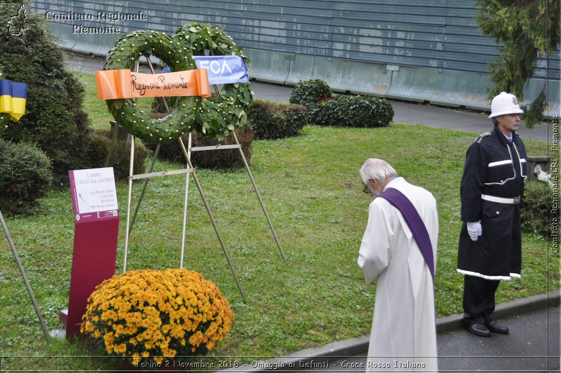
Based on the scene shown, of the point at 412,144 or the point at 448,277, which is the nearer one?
the point at 448,277

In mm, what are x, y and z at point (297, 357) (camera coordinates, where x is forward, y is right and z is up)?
(4578, 149, -1499)

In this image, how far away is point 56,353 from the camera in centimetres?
415

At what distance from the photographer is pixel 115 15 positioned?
25.1m

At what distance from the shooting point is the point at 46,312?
484 cm

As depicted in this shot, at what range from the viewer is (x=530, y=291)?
6.46m

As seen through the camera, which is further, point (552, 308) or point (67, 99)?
point (67, 99)

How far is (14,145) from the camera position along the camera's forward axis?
747cm

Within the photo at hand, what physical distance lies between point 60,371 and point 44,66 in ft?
18.7

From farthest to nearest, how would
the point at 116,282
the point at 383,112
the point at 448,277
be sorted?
the point at 383,112 > the point at 448,277 > the point at 116,282

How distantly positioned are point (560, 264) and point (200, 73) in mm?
5588

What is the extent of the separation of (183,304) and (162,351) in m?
0.38

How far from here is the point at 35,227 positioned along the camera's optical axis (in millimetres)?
6922

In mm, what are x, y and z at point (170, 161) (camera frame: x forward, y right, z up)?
(10922, -2297, 520)

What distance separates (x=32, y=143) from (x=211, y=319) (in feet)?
17.3

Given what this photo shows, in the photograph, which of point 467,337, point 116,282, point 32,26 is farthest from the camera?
point 32,26

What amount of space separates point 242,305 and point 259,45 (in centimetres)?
2018

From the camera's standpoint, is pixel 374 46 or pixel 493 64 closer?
pixel 493 64

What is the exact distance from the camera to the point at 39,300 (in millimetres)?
5066

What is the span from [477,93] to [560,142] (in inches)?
441

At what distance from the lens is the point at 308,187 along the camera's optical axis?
32.5 feet

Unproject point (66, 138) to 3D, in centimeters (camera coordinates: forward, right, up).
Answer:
(840, -345, 77)

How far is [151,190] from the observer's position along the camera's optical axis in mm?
9125
